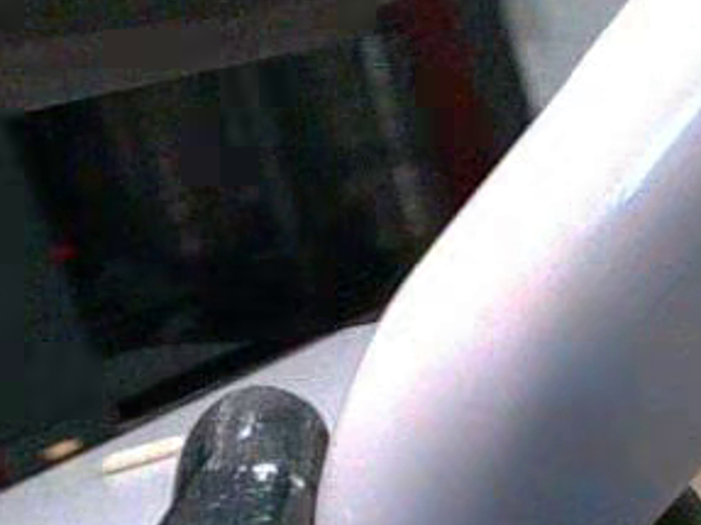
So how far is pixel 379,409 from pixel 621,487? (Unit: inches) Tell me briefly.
The vector from pixel 379,409 to pixel 621,487 has a length of 0.7 in.
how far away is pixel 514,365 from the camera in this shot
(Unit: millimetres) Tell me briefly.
Pixel 514,365 appears at a camera distance of 61 mm.
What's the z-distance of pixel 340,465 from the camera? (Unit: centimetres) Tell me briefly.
Pixel 340,465 is at a depth of 7.0 cm.
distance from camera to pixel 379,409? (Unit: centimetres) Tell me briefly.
The distance between the lens and pixel 379,409 is 6.7 cm.
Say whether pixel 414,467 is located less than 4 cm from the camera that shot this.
no
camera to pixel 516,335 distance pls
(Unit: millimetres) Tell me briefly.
Pixel 516,335 sits 61 mm from the camera.
